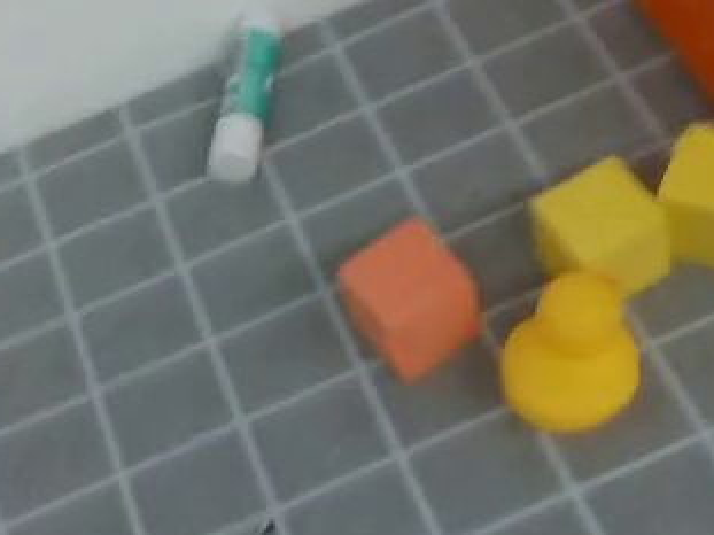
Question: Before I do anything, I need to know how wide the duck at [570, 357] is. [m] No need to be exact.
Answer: around 0.05 meters

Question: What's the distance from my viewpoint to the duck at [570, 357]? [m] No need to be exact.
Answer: around 0.48 meters

